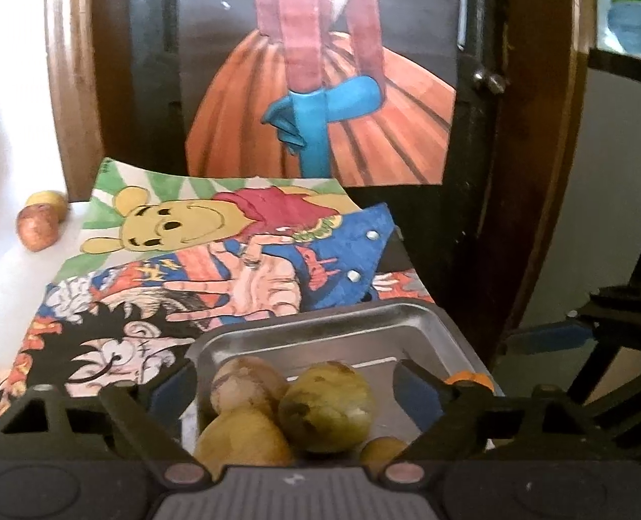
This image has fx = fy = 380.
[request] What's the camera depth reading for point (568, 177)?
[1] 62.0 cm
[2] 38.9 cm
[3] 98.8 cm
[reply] [1] 62.0 cm
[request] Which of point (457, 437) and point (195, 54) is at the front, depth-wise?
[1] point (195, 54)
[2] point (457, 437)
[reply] [2] point (457, 437)
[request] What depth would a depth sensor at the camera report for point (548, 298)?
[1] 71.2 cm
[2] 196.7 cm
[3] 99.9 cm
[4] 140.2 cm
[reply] [1] 71.2 cm
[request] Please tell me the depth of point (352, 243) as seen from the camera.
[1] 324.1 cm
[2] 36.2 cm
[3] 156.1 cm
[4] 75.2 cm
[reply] [2] 36.2 cm
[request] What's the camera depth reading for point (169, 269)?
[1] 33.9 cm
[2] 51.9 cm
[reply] [1] 33.9 cm
